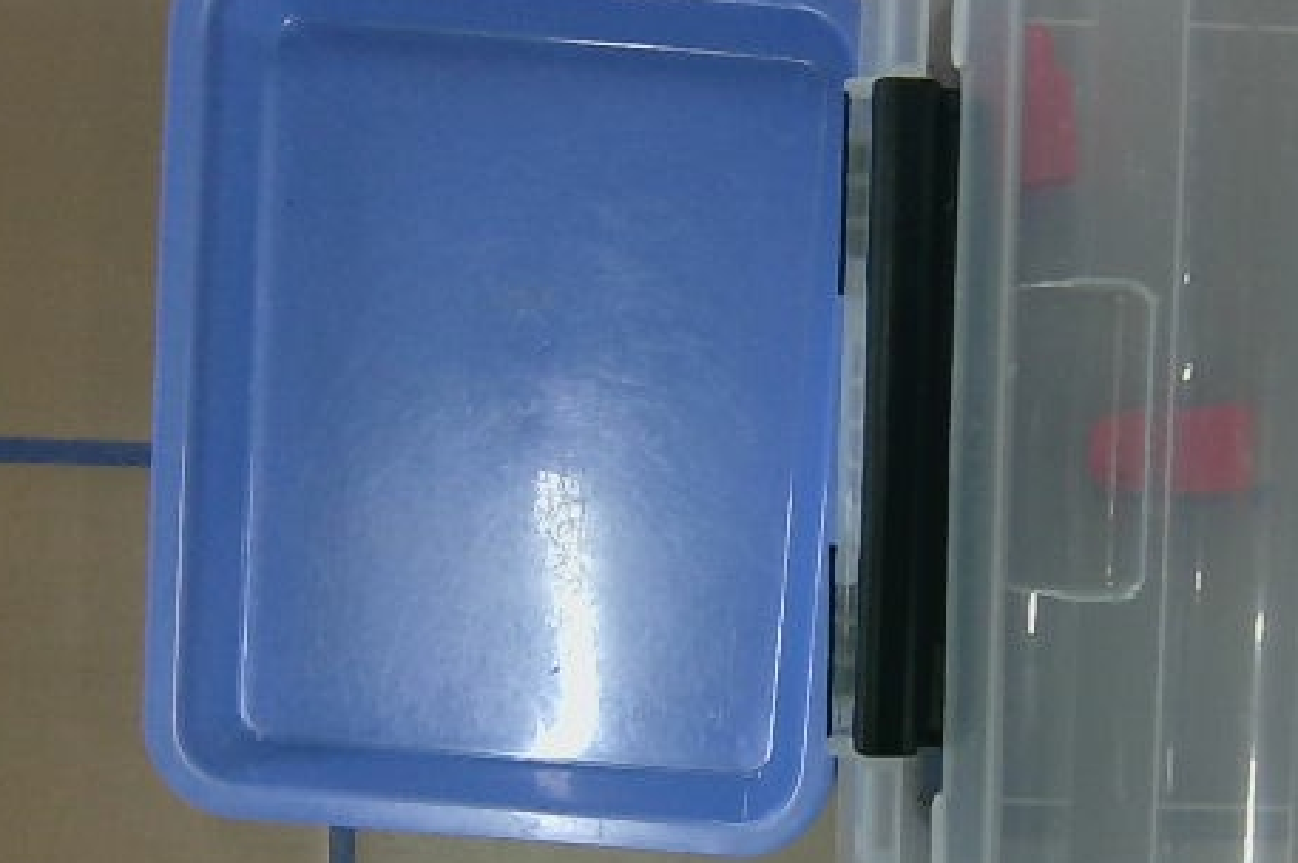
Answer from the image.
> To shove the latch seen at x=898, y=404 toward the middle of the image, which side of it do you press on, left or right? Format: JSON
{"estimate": "right"}
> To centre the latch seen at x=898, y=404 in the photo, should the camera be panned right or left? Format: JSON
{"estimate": "right"}
